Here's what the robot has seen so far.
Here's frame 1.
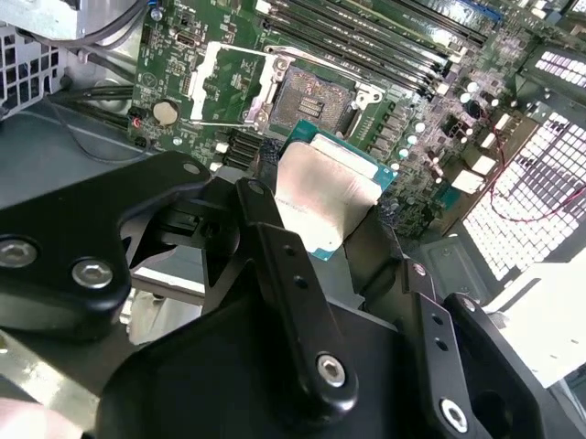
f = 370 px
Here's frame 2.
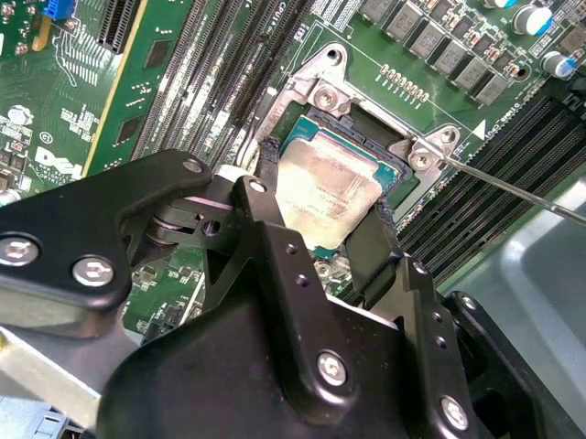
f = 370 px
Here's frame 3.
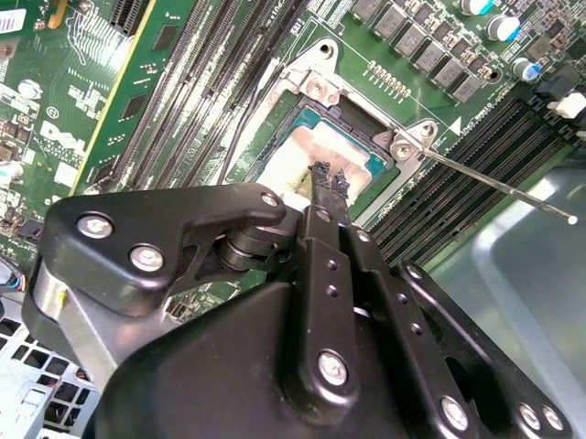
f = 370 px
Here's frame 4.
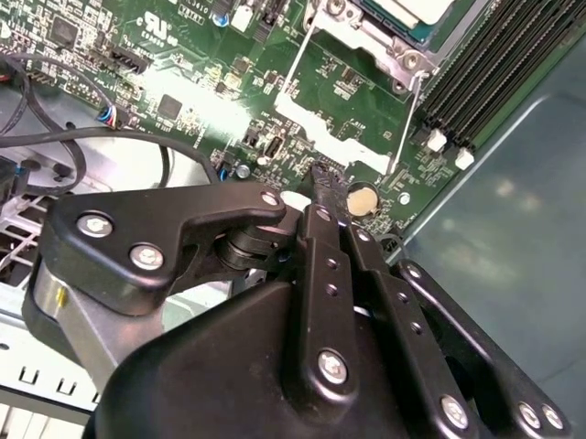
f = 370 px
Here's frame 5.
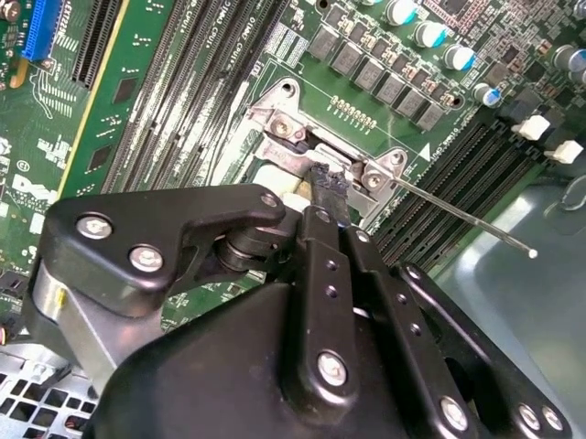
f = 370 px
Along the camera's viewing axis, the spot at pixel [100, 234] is 6.9 cm out.
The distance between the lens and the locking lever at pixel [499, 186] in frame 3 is 11.7 cm.
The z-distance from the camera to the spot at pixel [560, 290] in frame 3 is 14.5 cm.
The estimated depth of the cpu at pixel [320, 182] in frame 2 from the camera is 14.2 cm.
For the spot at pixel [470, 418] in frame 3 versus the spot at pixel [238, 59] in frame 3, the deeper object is the spot at pixel [238, 59] in frame 3.
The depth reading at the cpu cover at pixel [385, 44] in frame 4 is 17.4 cm.
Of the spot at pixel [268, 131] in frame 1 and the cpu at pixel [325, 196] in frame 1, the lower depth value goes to the cpu at pixel [325, 196] in frame 1.
